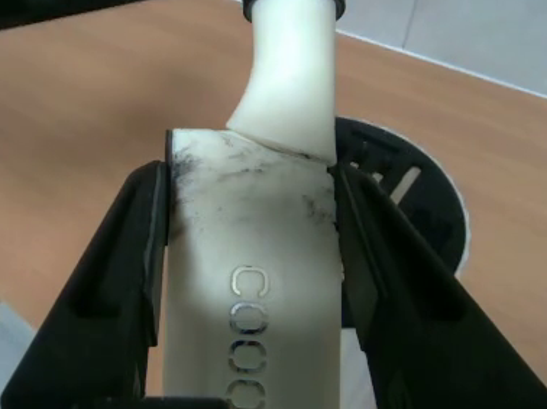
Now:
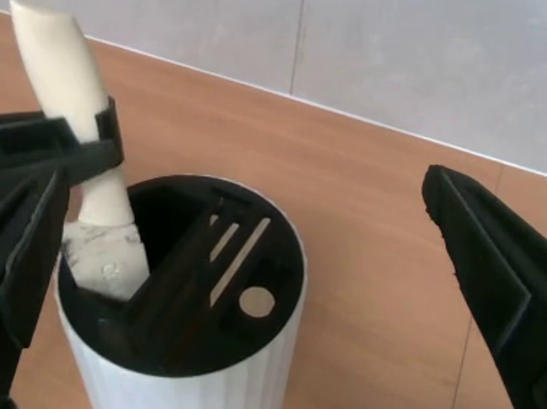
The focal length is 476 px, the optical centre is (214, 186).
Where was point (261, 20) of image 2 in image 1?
out of view
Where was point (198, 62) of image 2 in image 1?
hidden
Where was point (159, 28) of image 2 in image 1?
out of view
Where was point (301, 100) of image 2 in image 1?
[415, 55]
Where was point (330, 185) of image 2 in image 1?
[448, 149]
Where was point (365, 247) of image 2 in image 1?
[489, 218]
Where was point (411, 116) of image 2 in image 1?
out of view
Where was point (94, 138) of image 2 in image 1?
moved
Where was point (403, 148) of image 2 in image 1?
[534, 111]
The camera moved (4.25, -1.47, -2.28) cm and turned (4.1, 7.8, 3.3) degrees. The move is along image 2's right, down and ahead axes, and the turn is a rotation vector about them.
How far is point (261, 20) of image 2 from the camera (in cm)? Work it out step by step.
In image 1: out of view, so can't triangulate
Estimated depth ≈ 64.6 cm
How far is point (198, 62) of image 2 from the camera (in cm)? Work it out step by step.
In image 1: hidden, so can't triangulate
Estimated depth ≈ 75.0 cm
